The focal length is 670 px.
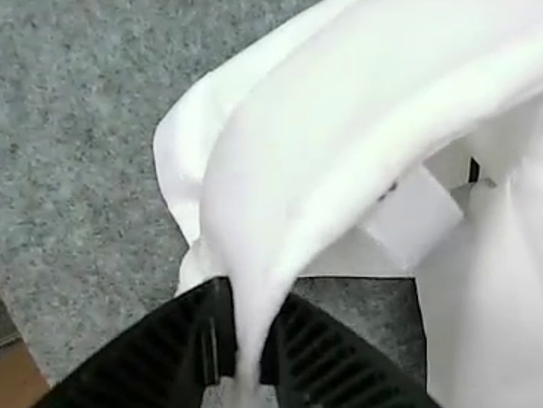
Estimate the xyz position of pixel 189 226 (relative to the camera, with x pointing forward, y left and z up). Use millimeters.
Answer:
(223, 28, -7)

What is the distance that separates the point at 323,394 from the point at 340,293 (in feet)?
0.405

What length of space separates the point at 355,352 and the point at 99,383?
1.58 inches

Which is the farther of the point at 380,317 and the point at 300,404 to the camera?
the point at 380,317

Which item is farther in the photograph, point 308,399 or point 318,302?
point 318,302

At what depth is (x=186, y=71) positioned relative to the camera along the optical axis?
0.218 meters

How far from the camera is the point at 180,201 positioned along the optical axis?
0.221 m

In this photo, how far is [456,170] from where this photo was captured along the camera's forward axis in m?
0.188

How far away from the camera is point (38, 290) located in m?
0.238

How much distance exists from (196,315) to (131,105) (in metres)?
0.119

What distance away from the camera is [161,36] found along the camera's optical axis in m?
0.216

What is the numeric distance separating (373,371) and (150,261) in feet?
0.457

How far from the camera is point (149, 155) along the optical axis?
224 millimetres

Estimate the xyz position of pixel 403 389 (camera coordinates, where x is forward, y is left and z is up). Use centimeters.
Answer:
(9.9, -1.9, -2.7)

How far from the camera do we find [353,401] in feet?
0.319

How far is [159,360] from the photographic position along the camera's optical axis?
107 mm

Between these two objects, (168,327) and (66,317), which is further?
(66,317)

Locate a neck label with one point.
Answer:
(417, 218)
